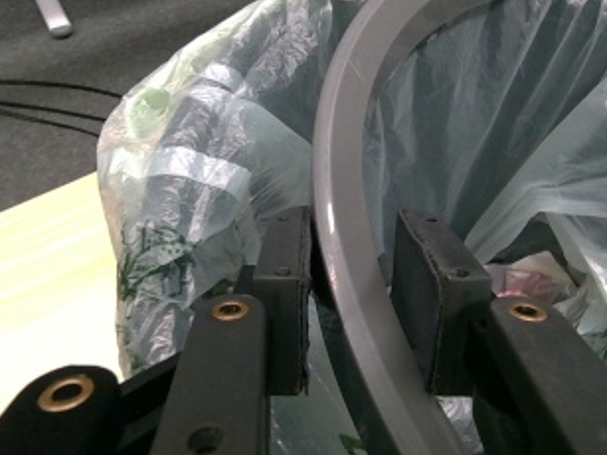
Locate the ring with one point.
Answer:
(343, 135)

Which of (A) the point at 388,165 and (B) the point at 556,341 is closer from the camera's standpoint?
(B) the point at 556,341

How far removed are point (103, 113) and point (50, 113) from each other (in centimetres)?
15.0

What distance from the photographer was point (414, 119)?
20.6 centimetres

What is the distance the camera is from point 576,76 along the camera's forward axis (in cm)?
20.6

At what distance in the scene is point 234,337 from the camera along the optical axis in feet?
0.214

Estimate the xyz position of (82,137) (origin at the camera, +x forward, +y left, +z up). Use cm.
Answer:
(124.5, 63.6, 25.9)

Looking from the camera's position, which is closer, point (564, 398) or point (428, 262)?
point (564, 398)

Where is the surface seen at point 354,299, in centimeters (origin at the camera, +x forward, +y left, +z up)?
(8.6, -1.0, -1.4)

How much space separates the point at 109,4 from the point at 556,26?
172.9cm

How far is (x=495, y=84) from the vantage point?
21.1 centimetres

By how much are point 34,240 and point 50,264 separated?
0.099ft

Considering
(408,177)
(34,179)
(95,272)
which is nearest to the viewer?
(408,177)

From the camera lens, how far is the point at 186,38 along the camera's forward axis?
4.890 ft

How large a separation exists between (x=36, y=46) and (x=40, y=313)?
1.402 meters

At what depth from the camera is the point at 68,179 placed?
3.848ft

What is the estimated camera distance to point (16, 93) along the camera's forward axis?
1.308 metres

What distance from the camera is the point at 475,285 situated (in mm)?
75
